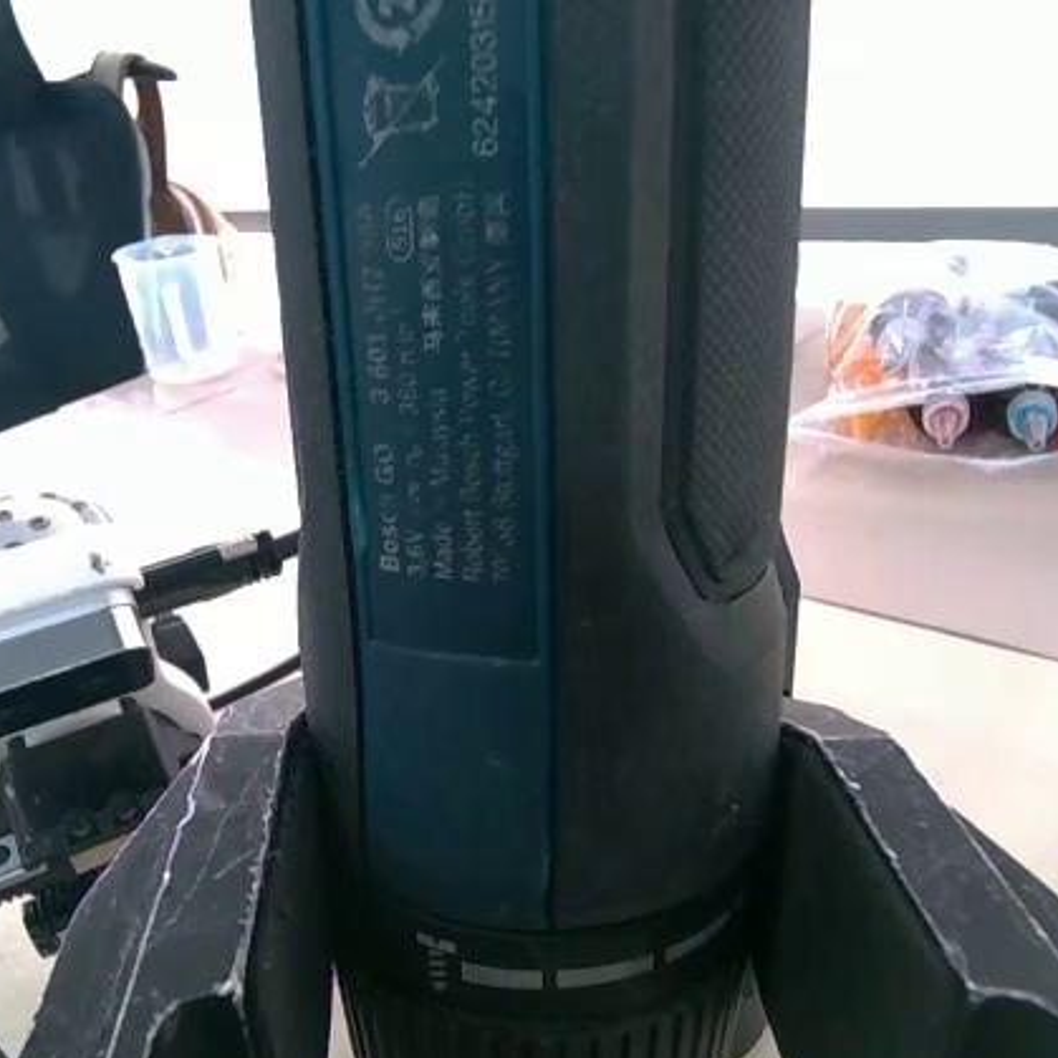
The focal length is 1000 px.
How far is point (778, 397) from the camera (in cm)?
6.7
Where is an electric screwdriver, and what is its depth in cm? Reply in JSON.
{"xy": [536, 200], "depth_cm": 5.7}
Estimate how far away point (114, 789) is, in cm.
22.2
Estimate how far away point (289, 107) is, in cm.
6.2
